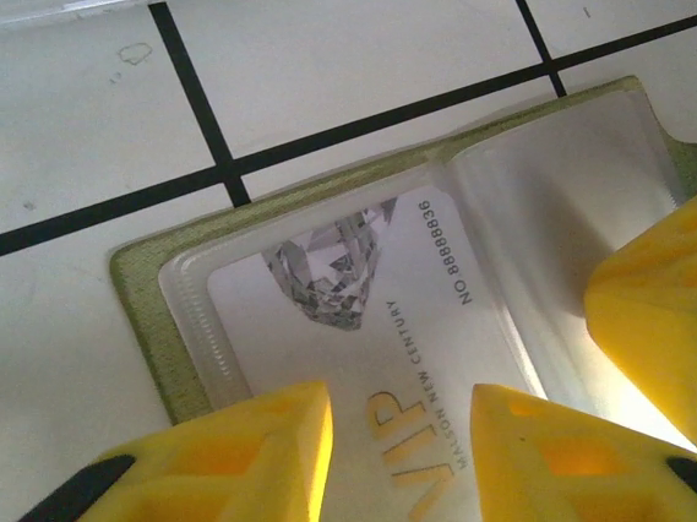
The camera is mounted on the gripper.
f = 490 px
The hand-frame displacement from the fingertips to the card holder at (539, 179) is 39 mm to the right, 26 mm up and 57 mm forward.
